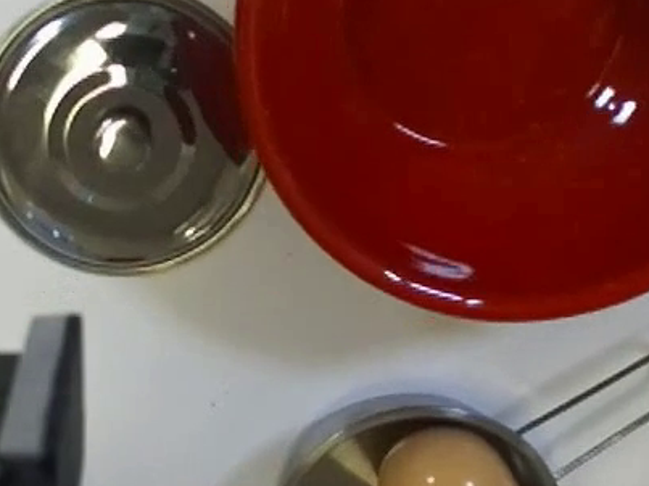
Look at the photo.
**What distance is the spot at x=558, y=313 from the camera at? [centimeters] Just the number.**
34.1

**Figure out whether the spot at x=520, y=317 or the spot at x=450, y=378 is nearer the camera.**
spot at x=520, y=317

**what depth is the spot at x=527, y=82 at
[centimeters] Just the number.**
37.7

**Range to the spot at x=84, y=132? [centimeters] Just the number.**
35.9

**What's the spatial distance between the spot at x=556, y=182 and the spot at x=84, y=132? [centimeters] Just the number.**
14.6

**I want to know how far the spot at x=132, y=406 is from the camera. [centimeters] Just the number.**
39.5

